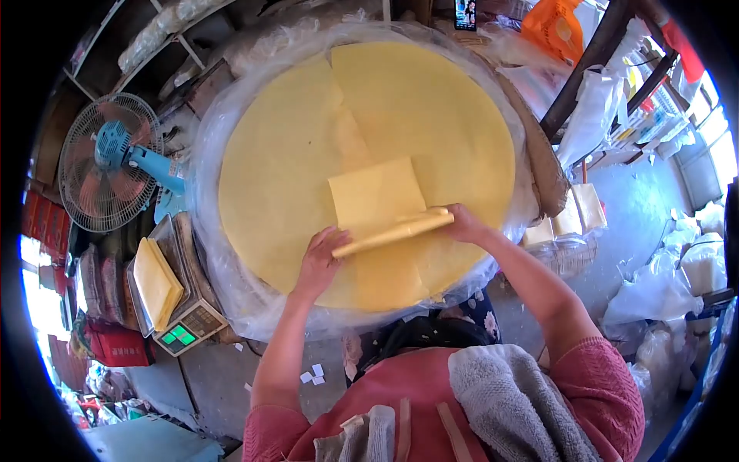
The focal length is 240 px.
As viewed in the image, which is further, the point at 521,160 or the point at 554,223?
the point at 554,223

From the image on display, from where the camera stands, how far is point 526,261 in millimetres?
338

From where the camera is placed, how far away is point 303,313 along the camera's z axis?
385 mm

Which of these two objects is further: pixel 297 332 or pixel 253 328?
pixel 253 328

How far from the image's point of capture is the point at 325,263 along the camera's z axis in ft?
1.391

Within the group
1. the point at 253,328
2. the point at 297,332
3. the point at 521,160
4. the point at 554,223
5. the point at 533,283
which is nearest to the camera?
the point at 533,283

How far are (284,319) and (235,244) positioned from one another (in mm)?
265

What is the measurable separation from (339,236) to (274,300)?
20.3cm

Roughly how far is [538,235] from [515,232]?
0.396m

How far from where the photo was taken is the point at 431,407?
22.3 centimetres

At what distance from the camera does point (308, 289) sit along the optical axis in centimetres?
40.0

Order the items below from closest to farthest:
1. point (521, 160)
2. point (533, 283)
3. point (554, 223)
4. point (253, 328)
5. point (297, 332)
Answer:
1. point (533, 283)
2. point (297, 332)
3. point (253, 328)
4. point (521, 160)
5. point (554, 223)

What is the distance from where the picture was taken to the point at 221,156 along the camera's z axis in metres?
0.585

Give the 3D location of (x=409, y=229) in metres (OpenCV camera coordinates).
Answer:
(0.041, -0.008, 0.366)

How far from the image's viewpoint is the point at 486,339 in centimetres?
40.5

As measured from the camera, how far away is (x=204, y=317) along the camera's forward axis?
1.429 feet

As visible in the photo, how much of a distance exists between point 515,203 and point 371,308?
38.7 centimetres

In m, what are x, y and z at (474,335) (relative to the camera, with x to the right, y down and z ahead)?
(0.179, 0.197, 0.410)

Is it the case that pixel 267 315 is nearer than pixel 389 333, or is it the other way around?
pixel 267 315

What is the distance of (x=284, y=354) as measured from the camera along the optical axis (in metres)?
0.329

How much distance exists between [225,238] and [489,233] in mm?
590

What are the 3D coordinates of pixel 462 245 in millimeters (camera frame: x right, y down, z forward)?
(168, 23, 486)

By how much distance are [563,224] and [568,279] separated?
293 mm
